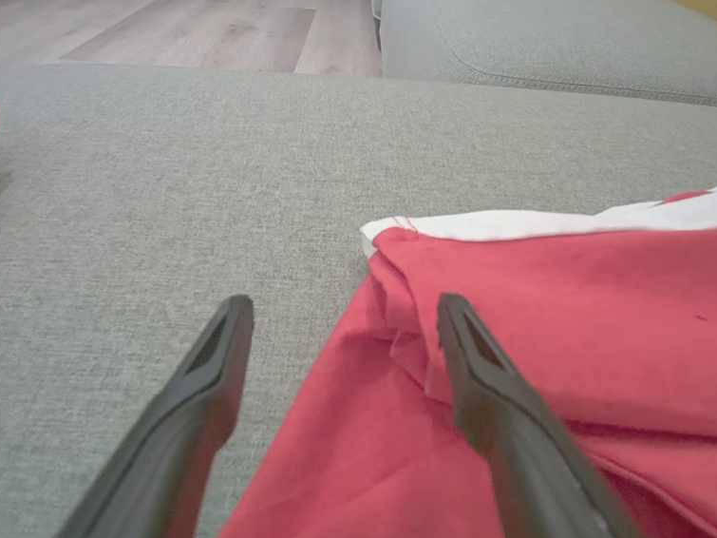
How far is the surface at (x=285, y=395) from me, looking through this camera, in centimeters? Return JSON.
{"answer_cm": 13.6}

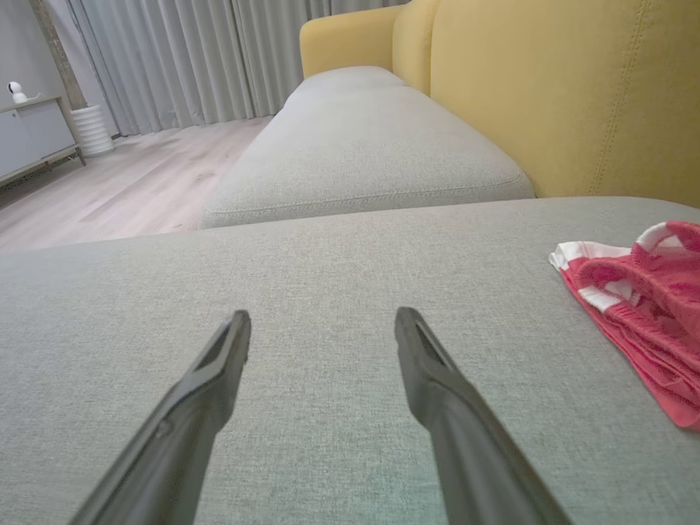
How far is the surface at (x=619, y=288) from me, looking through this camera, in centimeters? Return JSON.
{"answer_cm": 22.8}

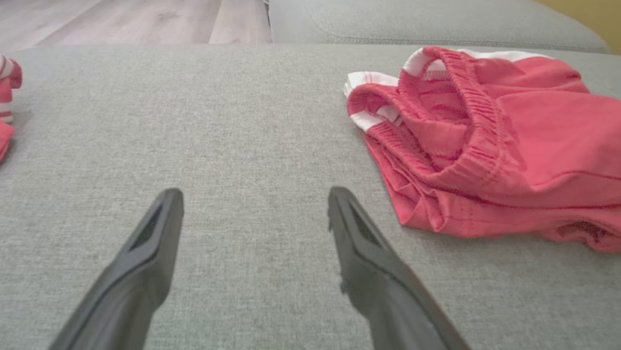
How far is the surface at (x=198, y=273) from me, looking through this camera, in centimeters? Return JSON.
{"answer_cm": 16.3}

